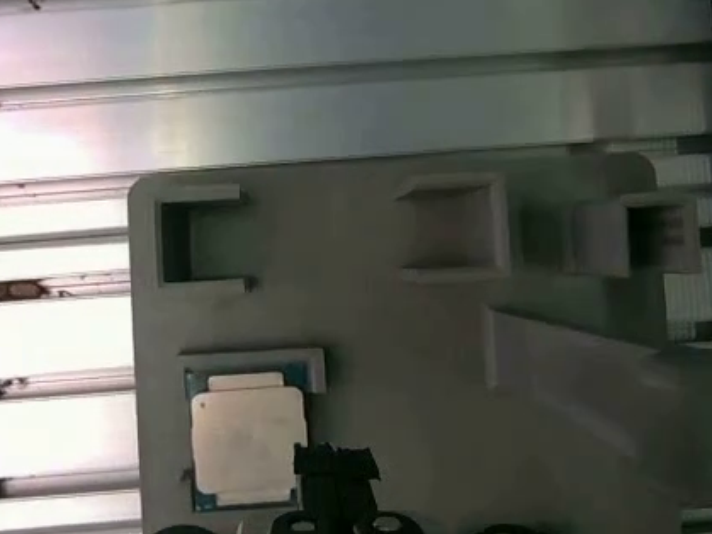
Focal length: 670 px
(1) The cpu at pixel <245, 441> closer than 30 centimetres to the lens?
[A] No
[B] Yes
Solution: B
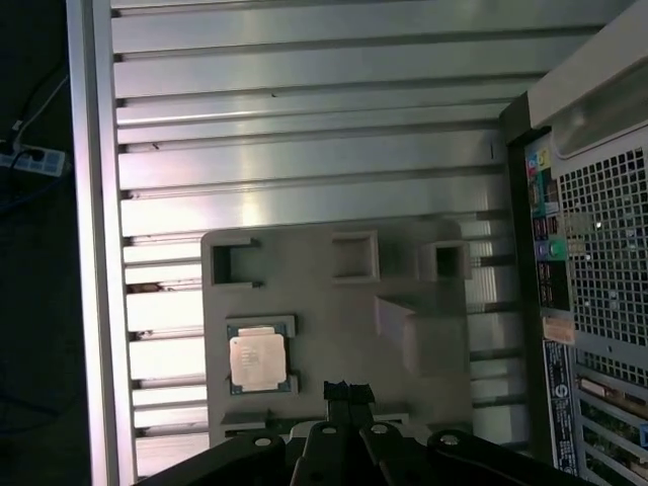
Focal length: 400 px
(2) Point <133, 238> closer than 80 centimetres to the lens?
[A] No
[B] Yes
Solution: B
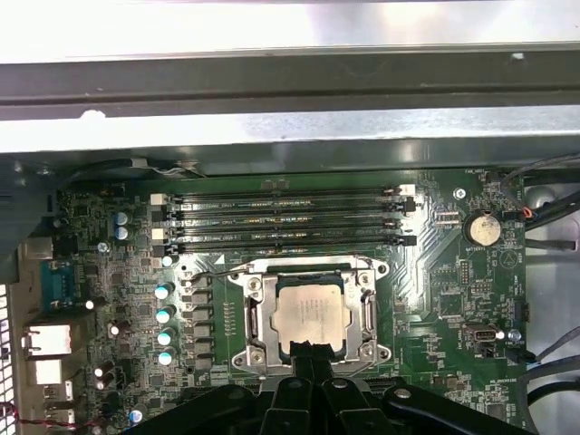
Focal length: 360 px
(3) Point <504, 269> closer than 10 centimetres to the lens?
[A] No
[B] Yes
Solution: A
